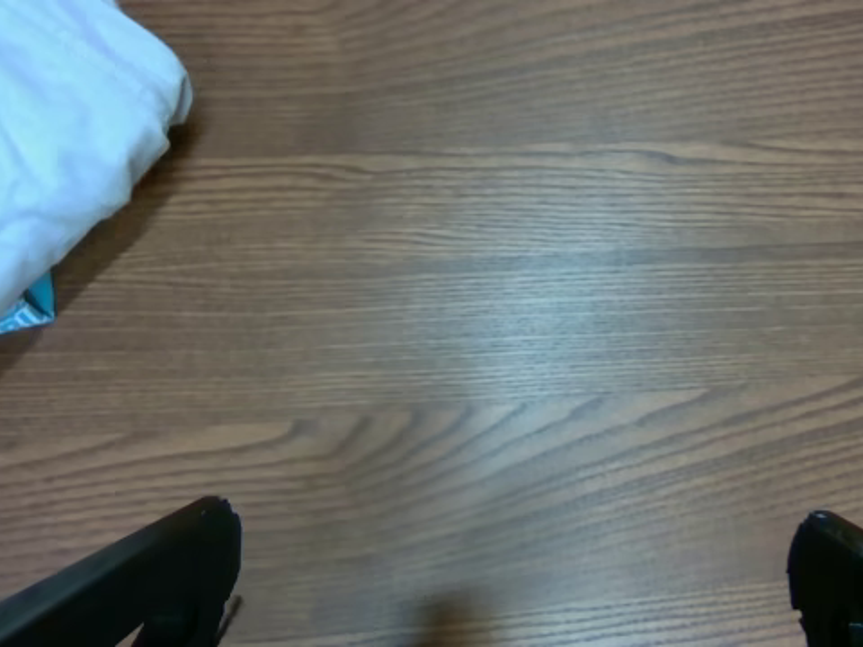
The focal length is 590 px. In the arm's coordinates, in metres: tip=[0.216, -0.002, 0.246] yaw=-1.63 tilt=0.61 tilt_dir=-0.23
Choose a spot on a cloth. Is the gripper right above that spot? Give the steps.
Cloth: at (63, 79)
Going straight down, the gripper lands at: (469, 441)
Gap right in the picture ≈ -0.193 m
Gap up in the picture ≈ 0.169 m
Picture right, in the arm's axes = (cos(yaw), sin(yaw)) = (cos(-1.63), sin(-1.63)) = (-0.059, -0.998)
Picture up, in the arm's axes = (-sin(yaw), cos(yaw)) = (0.998, -0.059)
Move = gap right * picture right + gap up * picture up = -0.193 * (-0.059, -0.998) + 0.169 * (0.998, -0.059) = (0.180, 0.183) m
New position = tip + move = (0.216, -0.002) + (0.180, 0.183) = (0.396, 0.181) m
Distance to move = sqrt(0.180^2 + 0.183^2) = 0.257 m
Lined up (within 0.02 m)? 0.257 >= 0.02, so no
